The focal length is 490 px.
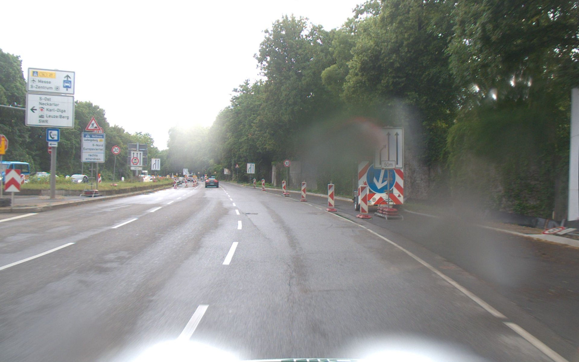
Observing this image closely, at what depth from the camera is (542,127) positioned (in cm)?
1978

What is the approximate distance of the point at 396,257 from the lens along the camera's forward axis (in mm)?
9530

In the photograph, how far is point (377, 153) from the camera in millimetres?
19757

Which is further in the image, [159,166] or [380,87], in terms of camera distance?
[159,166]

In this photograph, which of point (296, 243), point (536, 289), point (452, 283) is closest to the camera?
point (536, 289)

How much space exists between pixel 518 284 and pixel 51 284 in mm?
6600

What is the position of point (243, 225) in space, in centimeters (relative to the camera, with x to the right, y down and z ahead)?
(-163, 145, 1552)

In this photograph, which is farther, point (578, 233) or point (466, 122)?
point (466, 122)

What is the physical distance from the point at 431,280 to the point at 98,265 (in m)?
5.34

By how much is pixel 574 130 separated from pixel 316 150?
46.3 meters

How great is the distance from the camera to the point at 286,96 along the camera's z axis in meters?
55.6

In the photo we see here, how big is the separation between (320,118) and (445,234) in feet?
139

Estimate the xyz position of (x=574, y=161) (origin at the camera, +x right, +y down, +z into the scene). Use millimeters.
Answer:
(8342, -482, 14506)

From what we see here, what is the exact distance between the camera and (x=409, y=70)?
94.0 feet

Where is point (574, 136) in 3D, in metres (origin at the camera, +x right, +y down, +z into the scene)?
(8.36, -1.20, 14.56)

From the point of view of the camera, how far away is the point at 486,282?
23.5 ft

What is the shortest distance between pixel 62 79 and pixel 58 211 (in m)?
8.19

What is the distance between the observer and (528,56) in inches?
610

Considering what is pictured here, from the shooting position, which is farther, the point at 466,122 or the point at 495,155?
the point at 466,122

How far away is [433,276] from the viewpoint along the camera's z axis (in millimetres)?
7629

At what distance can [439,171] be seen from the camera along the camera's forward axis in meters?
28.9

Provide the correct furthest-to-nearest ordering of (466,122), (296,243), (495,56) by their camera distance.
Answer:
(466,122) > (495,56) > (296,243)

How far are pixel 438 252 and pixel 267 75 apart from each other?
53.3 meters
